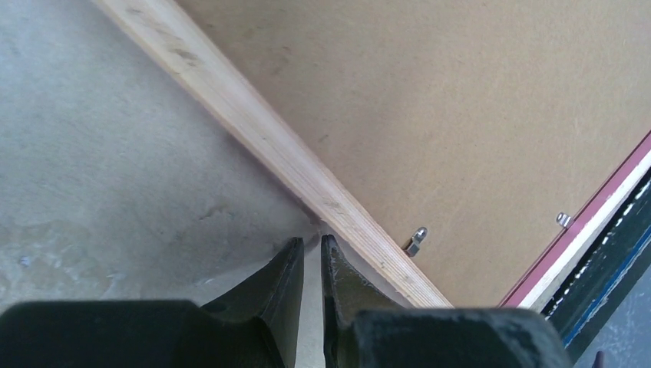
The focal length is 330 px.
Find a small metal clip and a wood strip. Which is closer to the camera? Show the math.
Small metal clip: at (419, 235), depth ≈ 17.6 cm
Wood strip: at (156, 23), depth ≈ 9.1 cm
Comparison: 9.1 < 17.6
Answer: wood strip
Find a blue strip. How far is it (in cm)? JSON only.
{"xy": [602, 295], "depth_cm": 32.5}
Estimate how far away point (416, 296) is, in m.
0.183
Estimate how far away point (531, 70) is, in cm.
17.0
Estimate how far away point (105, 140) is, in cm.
10.5
